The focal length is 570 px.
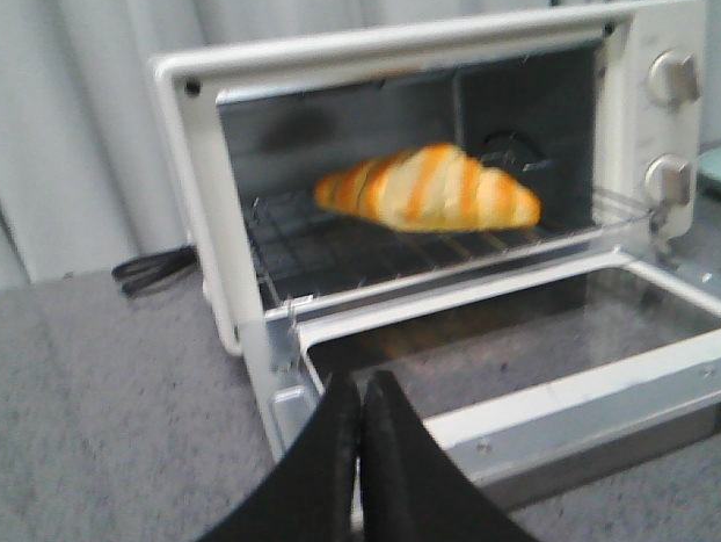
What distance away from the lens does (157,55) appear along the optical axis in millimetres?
540

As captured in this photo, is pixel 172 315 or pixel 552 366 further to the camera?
pixel 172 315

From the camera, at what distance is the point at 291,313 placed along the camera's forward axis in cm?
36.0

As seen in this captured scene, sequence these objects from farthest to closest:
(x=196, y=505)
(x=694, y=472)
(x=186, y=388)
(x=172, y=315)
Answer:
1. (x=172, y=315)
2. (x=186, y=388)
3. (x=196, y=505)
4. (x=694, y=472)

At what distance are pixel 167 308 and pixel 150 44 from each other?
25.0cm

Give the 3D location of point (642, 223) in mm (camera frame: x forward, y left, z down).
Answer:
(418, -205, -35)

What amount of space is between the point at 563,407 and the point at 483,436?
0.042 m

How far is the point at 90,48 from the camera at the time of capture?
21.06 inches

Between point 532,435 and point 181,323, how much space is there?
1.020ft

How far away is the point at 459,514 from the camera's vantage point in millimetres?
68

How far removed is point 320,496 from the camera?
71 millimetres

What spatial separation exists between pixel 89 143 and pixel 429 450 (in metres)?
0.575

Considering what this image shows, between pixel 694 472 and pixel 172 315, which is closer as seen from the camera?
pixel 694 472

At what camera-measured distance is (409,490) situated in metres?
0.073

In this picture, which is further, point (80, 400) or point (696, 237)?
point (696, 237)

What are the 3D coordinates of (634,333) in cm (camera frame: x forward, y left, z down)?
(36.7, -17.4, 4.0)

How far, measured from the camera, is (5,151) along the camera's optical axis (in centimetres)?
53.4

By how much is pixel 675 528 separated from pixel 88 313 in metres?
0.459

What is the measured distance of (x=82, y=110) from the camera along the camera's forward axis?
553 mm

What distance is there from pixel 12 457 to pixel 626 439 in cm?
33.4

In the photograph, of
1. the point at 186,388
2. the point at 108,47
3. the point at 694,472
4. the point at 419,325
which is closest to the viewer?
the point at 694,472

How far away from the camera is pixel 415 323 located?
41.7 cm

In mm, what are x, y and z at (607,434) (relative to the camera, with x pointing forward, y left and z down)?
(250, -106, 70)
